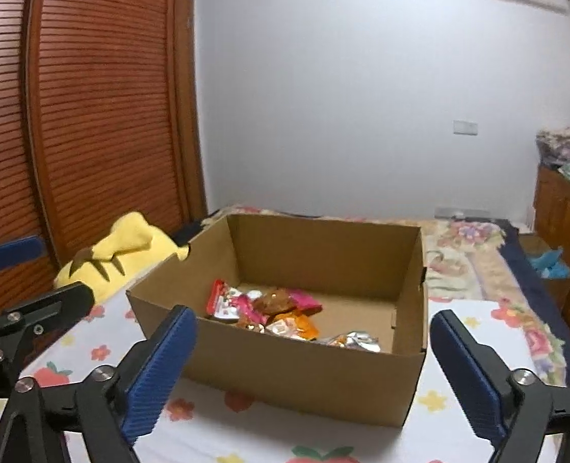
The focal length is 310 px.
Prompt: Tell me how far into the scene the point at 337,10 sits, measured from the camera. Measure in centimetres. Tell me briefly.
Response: Looking through the camera, the point at 337,10 is about 166.9 cm away.

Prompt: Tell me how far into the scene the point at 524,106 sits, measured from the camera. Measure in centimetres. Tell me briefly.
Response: Looking through the camera, the point at 524,106 is about 148.6 cm away.

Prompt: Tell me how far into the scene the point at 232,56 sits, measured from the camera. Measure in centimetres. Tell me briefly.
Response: Looking through the camera, the point at 232,56 is about 201.5 cm away.

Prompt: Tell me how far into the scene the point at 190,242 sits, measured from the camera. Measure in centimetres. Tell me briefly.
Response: Looking through the camera, the point at 190,242 is about 41.5 cm away.

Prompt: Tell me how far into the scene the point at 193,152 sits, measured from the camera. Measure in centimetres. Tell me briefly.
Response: Looking through the camera, the point at 193,152 is about 226.3 cm away.

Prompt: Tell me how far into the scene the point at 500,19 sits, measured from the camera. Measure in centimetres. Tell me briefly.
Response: Looking through the camera, the point at 500,19 is about 131.2 cm away.

